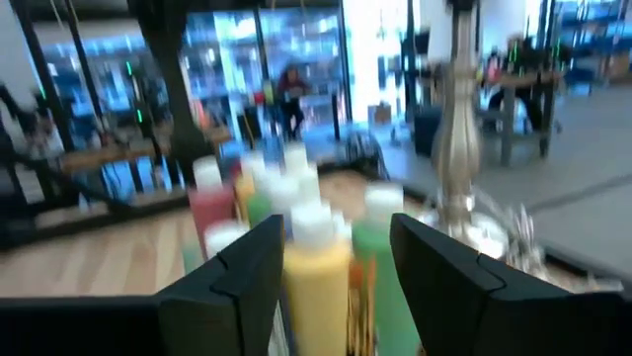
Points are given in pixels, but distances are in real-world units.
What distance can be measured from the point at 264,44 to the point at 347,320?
15.884ft

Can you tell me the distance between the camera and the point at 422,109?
11.890 feet

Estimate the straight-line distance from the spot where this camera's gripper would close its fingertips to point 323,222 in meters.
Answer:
0.094

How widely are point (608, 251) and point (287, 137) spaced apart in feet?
12.728

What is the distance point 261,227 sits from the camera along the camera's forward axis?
91 mm

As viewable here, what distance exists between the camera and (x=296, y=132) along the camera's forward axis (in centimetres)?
490.9

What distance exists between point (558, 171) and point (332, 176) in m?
3.061

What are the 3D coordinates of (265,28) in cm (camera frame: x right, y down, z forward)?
(-70.4, -207.6, 452.3)

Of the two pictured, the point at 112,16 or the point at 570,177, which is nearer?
the point at 570,177

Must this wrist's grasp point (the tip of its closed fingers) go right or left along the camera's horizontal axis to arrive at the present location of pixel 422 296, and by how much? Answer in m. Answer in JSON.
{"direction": "right", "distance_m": 0.018}

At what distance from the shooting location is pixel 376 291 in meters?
0.220

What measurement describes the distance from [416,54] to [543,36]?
1.451 m

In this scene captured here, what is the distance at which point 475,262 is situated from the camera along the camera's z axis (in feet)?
0.230

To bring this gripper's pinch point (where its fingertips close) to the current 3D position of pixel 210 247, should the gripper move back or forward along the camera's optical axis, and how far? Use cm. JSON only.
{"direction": "forward", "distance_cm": 7.8}

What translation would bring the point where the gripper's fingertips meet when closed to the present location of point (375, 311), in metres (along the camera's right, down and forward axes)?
(0.032, 0.077, 0.115)

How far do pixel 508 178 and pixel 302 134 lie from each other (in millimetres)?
2880

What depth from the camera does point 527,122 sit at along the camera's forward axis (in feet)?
11.181

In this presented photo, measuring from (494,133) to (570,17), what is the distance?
210.8cm

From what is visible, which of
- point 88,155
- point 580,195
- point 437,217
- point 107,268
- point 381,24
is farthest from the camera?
point 381,24

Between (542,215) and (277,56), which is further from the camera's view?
(277,56)

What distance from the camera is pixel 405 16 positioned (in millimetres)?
4519

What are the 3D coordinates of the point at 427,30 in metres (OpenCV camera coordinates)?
(1.513, -1.952, 4.299)

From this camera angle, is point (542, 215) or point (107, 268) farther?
point (542, 215)

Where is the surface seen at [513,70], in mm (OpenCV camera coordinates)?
(2019, -1057, 3221)

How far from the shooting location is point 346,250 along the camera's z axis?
20.9 cm

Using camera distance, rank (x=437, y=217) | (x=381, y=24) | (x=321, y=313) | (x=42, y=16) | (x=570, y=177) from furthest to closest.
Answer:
(x=381, y=24) → (x=42, y=16) → (x=570, y=177) → (x=437, y=217) → (x=321, y=313)

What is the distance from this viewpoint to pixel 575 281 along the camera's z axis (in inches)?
13.77
